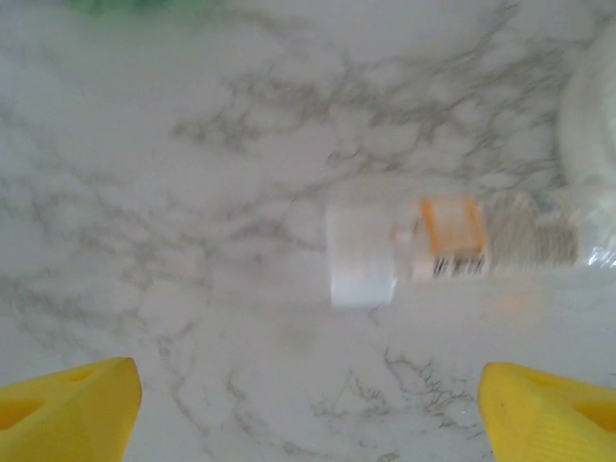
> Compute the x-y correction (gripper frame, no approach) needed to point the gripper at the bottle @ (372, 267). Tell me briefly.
It's 3.7 centimetres to the right and 4.1 centimetres down.
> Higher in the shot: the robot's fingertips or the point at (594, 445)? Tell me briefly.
The robot's fingertips are higher in the shot.
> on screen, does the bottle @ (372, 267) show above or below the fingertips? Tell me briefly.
The bottle @ (372, 267) appears above the fingertips in the photo.
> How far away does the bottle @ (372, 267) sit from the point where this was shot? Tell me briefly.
Depth: 22.8 centimetres.
